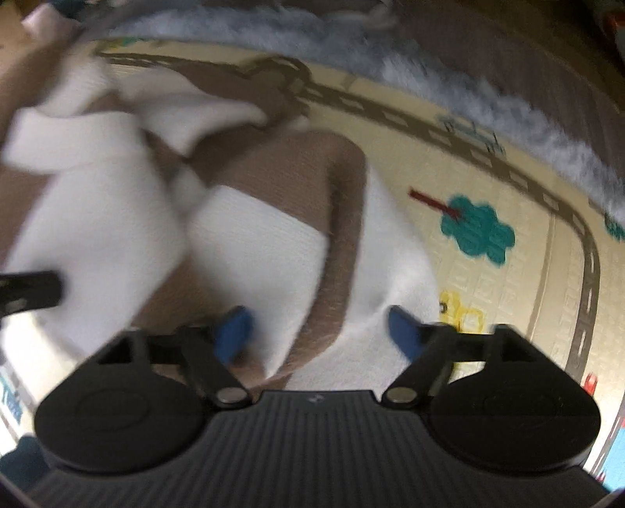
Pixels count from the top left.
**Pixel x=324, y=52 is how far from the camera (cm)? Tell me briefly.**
Roughly 26.3 centimetres from the viewpoint.

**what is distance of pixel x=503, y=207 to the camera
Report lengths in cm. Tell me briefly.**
Looks like 21.4 centimetres.

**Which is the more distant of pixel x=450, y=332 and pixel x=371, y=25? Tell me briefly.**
The more distant is pixel x=371, y=25.

